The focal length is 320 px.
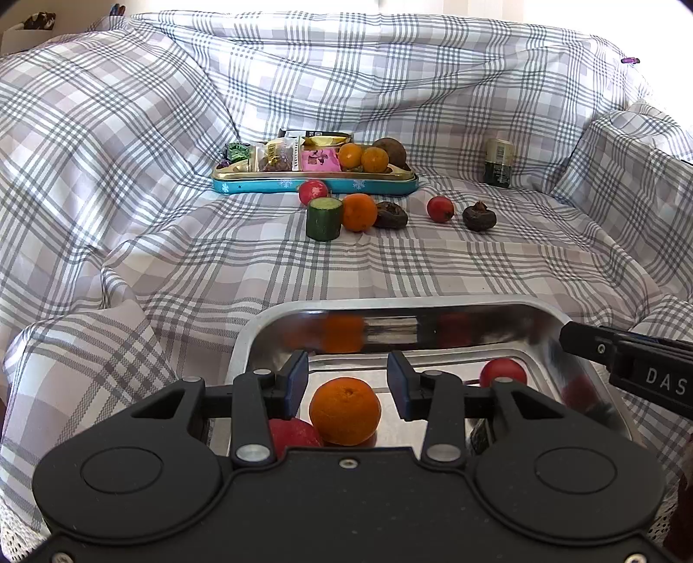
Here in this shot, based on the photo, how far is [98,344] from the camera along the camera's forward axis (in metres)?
0.126

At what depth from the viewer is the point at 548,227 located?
416mm

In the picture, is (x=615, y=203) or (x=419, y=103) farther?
(x=419, y=103)

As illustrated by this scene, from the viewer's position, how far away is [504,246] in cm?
33.3

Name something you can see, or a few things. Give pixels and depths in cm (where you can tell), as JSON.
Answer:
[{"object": "orange", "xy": [345, 410], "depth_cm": 16.1}, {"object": "steel tray", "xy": [390, 303], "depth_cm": 23.4}, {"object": "checked cloth", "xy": [432, 260], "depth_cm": 30.9}, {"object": "blue tin", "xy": [253, 186], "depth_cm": 40.7}, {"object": "red fruit", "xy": [502, 372]}]

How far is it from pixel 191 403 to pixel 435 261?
0.876 feet

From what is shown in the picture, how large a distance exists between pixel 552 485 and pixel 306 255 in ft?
0.891

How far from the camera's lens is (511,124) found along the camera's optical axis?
1.690 feet

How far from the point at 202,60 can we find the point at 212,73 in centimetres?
3.6

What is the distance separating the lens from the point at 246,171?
0.421m

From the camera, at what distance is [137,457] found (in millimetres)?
50

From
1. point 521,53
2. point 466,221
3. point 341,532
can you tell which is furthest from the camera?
point 521,53

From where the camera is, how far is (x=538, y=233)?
1.274 ft

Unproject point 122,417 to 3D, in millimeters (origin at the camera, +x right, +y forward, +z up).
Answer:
(-57, 61, -34)

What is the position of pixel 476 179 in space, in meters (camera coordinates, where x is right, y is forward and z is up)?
(0.253, 0.588, 0.208)

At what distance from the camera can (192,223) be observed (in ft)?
1.028

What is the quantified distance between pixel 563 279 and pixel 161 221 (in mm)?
480

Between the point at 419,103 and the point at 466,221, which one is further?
the point at 419,103
